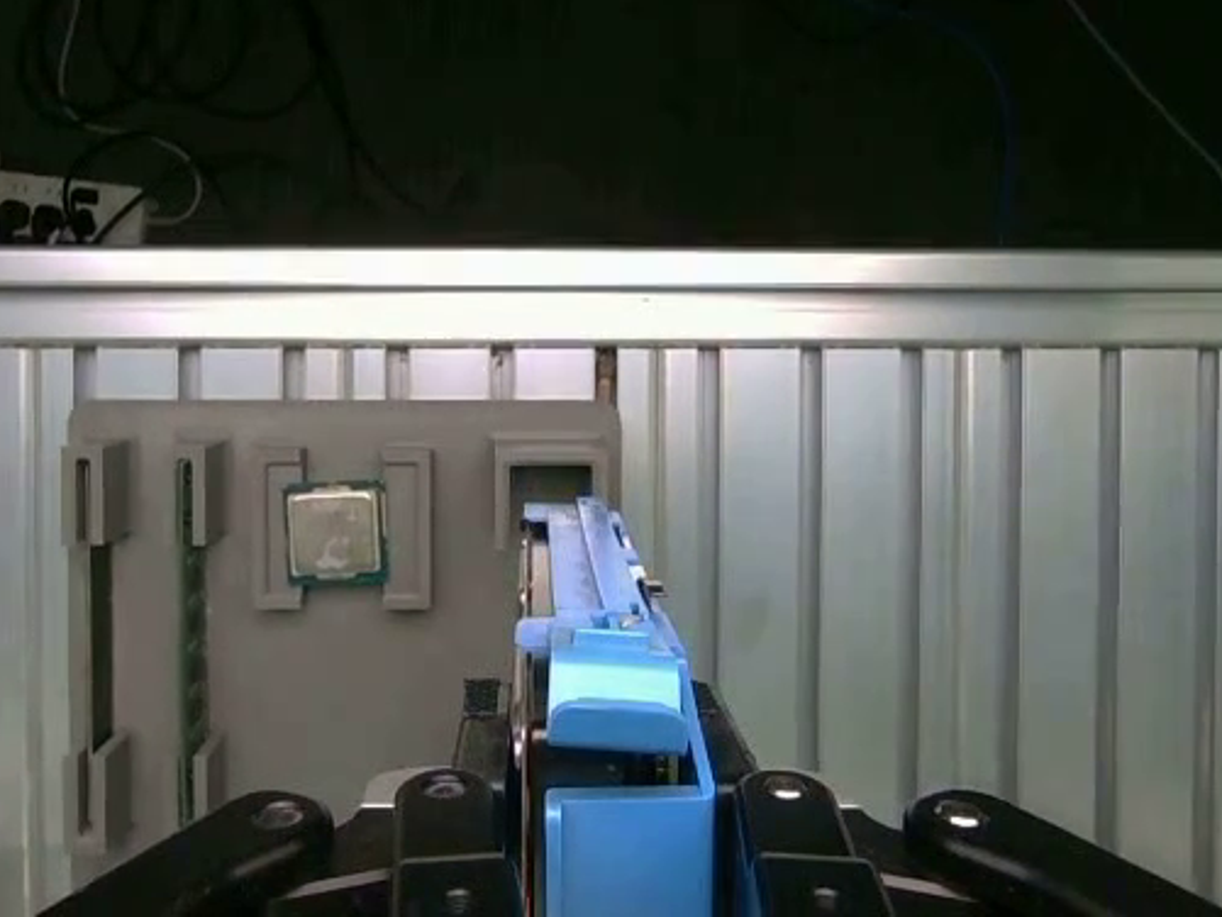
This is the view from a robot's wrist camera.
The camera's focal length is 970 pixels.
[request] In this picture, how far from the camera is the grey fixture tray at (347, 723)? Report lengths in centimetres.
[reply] roughly 36.2 centimeters
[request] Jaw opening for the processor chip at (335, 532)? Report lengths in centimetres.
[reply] roughly 3.6 centimeters
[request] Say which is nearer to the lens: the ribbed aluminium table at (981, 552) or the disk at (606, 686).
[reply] the disk
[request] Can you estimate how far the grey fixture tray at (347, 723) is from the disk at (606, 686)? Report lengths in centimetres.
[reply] roughly 26.4 centimeters
